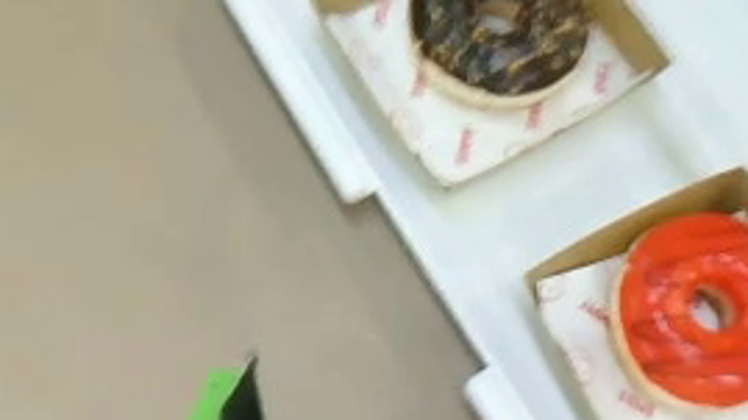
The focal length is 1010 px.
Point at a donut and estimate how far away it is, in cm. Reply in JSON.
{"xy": [716, 257], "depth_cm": 45.7}
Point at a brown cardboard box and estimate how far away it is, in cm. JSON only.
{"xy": [732, 193], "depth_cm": 49.1}
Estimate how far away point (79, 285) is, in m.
0.441
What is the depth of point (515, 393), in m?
0.431
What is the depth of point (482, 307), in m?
0.461
